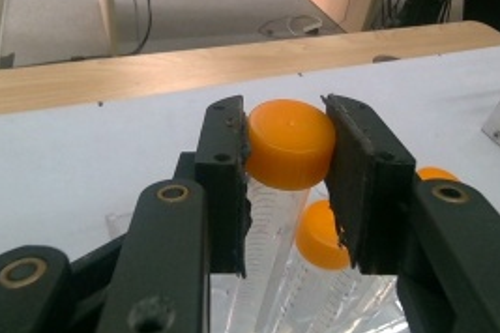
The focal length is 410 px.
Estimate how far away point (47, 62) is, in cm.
156.4
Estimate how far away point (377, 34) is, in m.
0.562
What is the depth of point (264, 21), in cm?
205.3
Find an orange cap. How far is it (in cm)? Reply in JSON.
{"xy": [291, 130], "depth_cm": 10.4}
